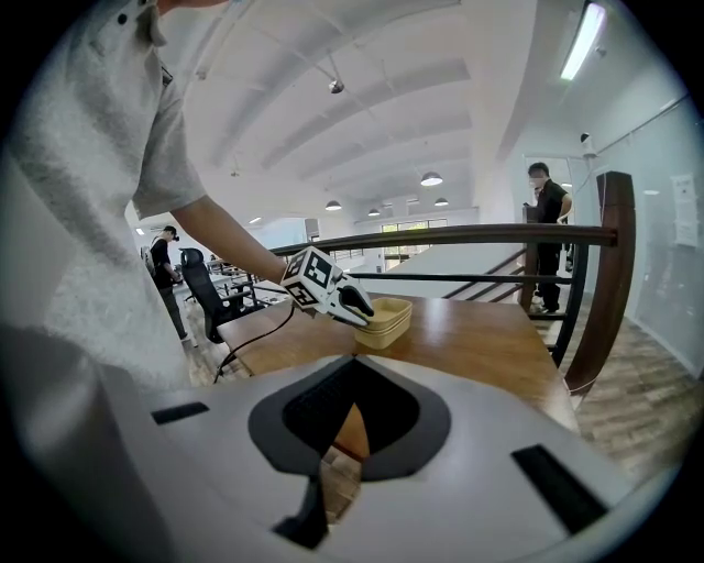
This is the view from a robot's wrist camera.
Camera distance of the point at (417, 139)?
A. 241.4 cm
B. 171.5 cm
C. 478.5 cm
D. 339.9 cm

D.

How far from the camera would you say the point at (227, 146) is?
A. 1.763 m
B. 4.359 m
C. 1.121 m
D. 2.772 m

D.

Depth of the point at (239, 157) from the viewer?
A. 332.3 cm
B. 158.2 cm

A.

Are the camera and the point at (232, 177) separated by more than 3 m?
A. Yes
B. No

A.

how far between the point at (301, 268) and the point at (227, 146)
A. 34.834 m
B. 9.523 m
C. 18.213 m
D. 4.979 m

D.

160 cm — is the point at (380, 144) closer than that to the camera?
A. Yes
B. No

B.

